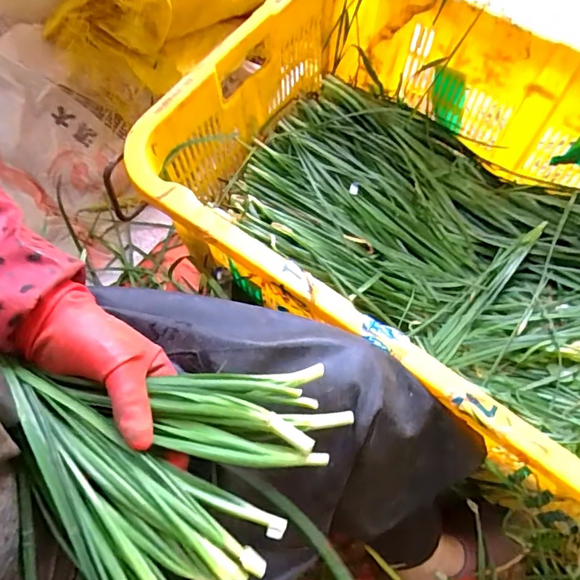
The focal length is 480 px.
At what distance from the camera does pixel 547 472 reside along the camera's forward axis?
1.268 feet

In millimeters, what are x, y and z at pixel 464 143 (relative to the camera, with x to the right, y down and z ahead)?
(273, -226, 785)

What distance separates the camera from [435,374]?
420mm

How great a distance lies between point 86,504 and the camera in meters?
0.276

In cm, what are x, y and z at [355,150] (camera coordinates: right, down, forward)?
(9.4, -20.1, 72.5)

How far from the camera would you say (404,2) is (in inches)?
26.80

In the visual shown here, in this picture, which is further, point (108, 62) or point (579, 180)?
point (108, 62)

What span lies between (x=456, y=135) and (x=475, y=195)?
0.109 m

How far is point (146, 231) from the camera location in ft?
2.861

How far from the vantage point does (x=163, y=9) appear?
0.692 metres

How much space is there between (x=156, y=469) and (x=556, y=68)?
64.5 centimetres

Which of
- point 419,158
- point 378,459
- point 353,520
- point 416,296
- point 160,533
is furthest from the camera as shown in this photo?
point 419,158

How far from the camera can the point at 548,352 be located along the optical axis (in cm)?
57.7

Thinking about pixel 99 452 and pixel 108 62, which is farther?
pixel 108 62

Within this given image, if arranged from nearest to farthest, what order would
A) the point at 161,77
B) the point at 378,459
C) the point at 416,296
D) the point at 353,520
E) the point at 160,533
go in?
the point at 160,533
the point at 378,459
the point at 353,520
the point at 416,296
the point at 161,77

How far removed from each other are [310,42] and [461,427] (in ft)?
1.889

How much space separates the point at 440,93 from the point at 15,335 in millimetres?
680

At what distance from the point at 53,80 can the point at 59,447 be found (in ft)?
2.306

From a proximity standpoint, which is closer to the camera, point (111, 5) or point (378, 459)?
point (378, 459)

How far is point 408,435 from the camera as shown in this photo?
405mm

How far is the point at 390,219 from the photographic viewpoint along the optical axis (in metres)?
0.704

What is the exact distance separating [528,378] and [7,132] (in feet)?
2.866

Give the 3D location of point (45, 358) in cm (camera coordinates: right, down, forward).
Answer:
(-16.9, 4.9, 31.7)
